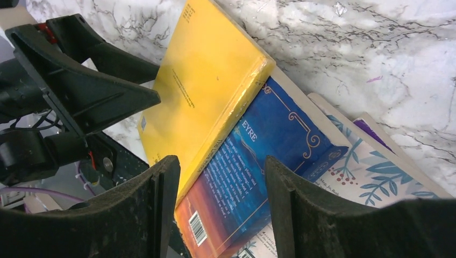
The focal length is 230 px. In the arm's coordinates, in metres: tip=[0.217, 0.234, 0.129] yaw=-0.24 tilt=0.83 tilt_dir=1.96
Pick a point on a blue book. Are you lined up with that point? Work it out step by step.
Blue book: at (284, 129)
Where the gripper would land if lowered vertically: (257, 140)
Gap right in the picture ≈ 0.024 m
Gap up in the picture ≈ 0.013 m
Picture right, in the arm's axes = (cos(yaw), sin(yaw)) = (cos(-0.24), sin(-0.24)) = (0.971, -0.238)
Picture up, in the arm's axes = (-sin(yaw), cos(yaw)) = (0.238, 0.971)
Move = gap right × picture right + gap up × picture up = 0.024 × (0.971, -0.238) + 0.013 × (0.238, 0.971) = (0.026, 0.007) m
Target = tip + move = (0.217, 0.234) + (0.026, 0.007) = (0.243, 0.241) m
Distance to move = √(0.026² + 0.007²) = 0.027 m
Lined up (within 0.02 m)? 0.027 ≥ 0.02, so no
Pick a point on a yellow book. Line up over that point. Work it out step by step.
Yellow book: at (215, 70)
Where the gripper would land if lowered vertically: (257, 140)
Gap right in the picture ≈ -0.049 m
Gap up in the picture ≈ 0.057 m
Picture right, in the arm's axes = (cos(yaw), sin(yaw)) = (cos(-0.24), sin(-0.24)) = (0.971, -0.238)
Picture up, in the arm's axes = (-sin(yaw), cos(yaw)) = (0.238, 0.971)
Move = gap right × picture right + gap up × picture up = -0.049 × (0.971, -0.238) + 0.057 × (0.238, 0.971) = (-0.034, 0.067) m
Target = tip + move = (0.217, 0.234) + (-0.034, 0.067) = (0.183, 0.301) m
Distance to move = √((-0.034)² + 0.067²) = 0.075 m
Lined up before the move (within 0.02 m)? 0.075 ≥ 0.02, so no
